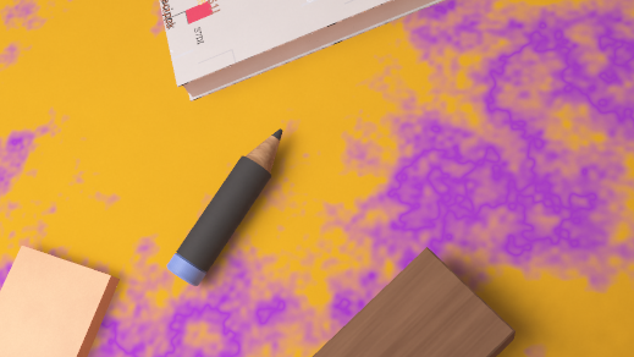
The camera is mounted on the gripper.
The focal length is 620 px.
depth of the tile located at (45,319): 32.5 cm
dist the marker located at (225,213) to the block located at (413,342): 11.3 cm
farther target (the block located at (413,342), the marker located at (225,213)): The marker
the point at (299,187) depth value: 32.5 cm
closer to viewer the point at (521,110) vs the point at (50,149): The point at (521,110)
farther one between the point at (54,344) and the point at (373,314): The point at (54,344)
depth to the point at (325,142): 33.1 cm
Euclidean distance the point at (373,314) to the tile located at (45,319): 17.8 cm
